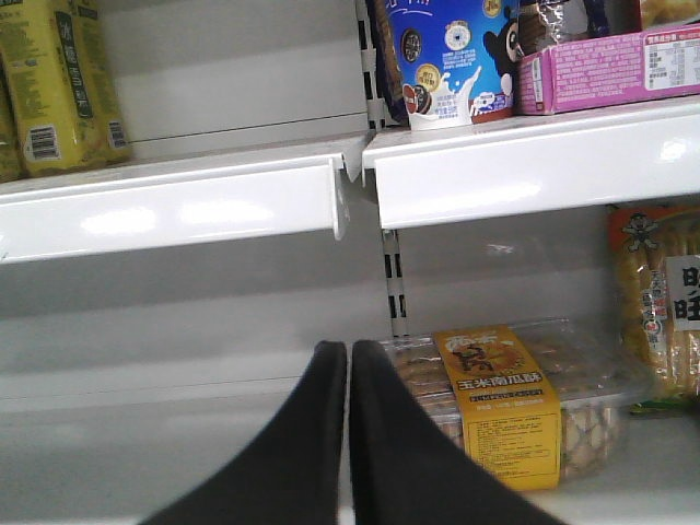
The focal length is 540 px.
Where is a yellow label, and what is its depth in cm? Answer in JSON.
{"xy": [503, 404], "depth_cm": 39.7}
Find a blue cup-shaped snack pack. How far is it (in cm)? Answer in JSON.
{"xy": [454, 54], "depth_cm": 31.7}
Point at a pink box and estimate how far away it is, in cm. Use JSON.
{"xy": [614, 72], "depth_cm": 27.9}
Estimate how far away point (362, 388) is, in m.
0.094
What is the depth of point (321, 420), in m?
0.083
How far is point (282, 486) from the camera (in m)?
0.065
